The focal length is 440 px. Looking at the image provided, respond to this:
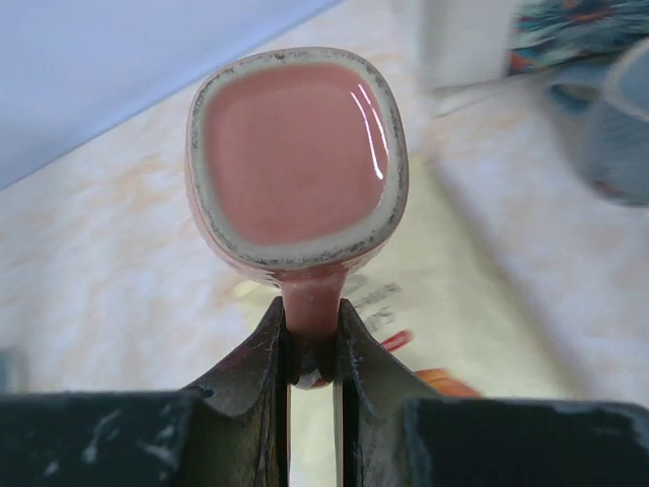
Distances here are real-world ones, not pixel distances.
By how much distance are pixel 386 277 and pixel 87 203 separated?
42.4 centimetres

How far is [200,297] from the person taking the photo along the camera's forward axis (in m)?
0.421

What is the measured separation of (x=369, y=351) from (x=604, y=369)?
0.228 metres

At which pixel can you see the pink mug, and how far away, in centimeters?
(297, 152), 9.2 centimeters

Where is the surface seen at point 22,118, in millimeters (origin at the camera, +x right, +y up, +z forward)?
(-384, 159, 557)

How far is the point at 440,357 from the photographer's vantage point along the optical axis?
0.276 metres

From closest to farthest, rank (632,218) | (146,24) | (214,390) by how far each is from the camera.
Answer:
(214,390) < (632,218) < (146,24)

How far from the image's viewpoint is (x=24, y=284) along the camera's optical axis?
576 millimetres

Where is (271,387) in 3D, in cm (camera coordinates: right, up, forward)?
(-0.9, -2.5, 7.6)

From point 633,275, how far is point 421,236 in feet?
0.426

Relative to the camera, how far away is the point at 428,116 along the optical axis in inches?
13.80

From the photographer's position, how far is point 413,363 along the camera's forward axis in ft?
0.927

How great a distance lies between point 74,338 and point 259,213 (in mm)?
503

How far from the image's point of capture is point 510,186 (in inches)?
12.06

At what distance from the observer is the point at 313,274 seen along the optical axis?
100 millimetres

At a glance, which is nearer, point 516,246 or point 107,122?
point 516,246

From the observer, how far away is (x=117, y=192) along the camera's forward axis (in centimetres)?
52.8

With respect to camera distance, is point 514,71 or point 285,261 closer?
point 285,261
